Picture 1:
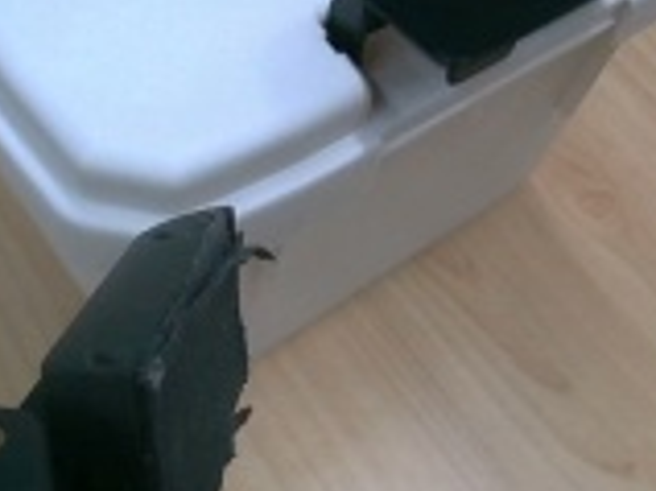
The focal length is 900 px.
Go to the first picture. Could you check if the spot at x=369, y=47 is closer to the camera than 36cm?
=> yep
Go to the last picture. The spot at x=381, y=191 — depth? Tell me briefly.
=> Depth: 21.1cm.
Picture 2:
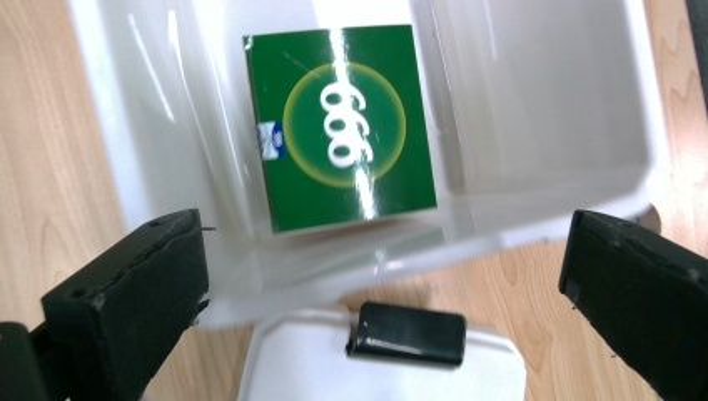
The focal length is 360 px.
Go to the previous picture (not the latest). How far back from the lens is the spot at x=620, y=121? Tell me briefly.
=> About 34.1cm.
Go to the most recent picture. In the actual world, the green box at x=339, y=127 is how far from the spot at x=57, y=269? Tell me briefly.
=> Looks like 19.2cm.
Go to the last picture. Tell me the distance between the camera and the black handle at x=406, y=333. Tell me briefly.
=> About 20.7cm.
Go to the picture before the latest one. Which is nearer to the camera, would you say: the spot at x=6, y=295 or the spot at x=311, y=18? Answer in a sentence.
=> I'd say the spot at x=311, y=18.
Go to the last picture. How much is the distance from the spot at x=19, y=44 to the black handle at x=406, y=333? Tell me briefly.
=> Just about 28.1cm.
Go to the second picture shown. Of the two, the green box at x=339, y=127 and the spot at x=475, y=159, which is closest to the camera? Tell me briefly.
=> Closer: the green box at x=339, y=127
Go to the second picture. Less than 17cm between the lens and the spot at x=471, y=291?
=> nope
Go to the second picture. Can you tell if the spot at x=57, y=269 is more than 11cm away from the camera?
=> yep
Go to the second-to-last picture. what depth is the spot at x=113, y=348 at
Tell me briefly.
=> Maybe 7.1cm.
